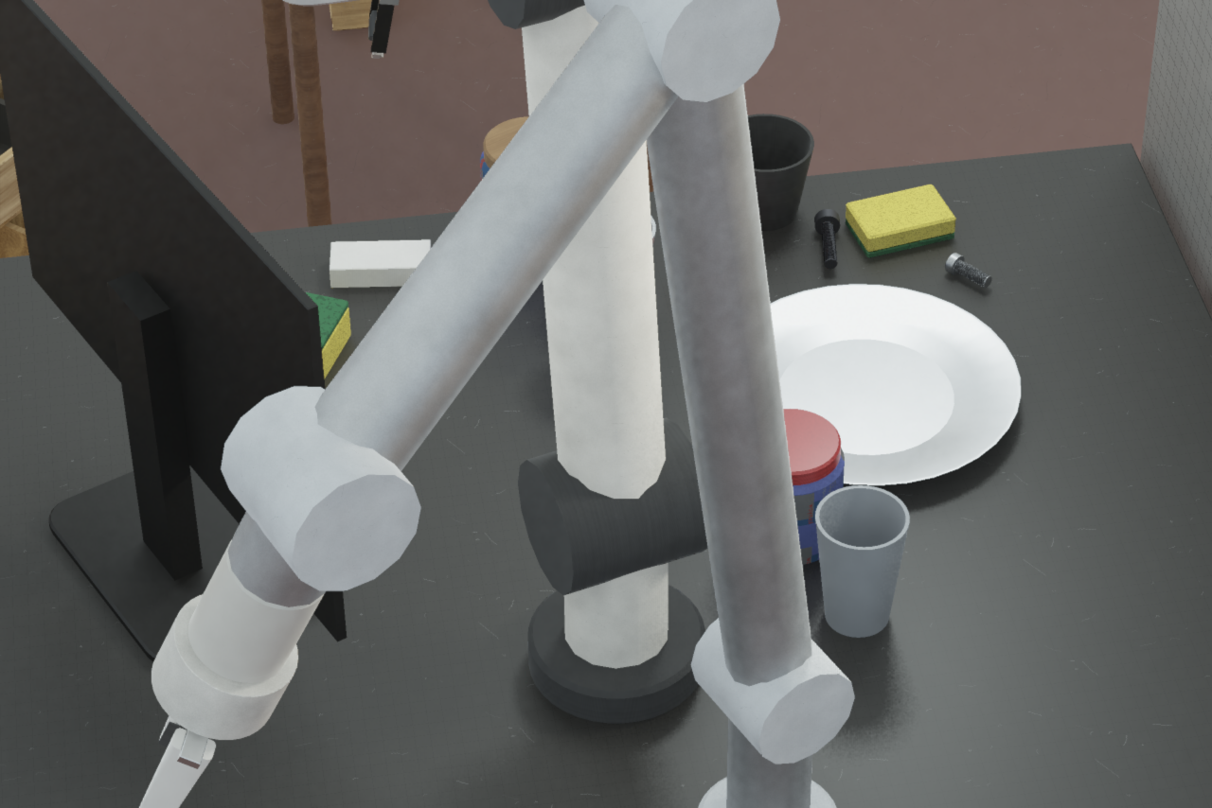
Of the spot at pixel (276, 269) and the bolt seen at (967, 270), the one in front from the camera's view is the spot at pixel (276, 269).
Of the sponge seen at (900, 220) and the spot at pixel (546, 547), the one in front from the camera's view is the spot at pixel (546, 547).
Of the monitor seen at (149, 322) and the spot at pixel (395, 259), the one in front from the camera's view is the monitor seen at (149, 322).
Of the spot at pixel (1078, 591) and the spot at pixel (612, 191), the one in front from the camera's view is the spot at pixel (612, 191).
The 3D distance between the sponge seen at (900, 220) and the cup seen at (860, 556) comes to 0.52 meters.
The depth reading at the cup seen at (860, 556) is 2.54 meters.
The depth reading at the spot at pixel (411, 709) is 2.56 meters.
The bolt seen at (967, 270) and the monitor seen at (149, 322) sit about 0.80 meters from each other.
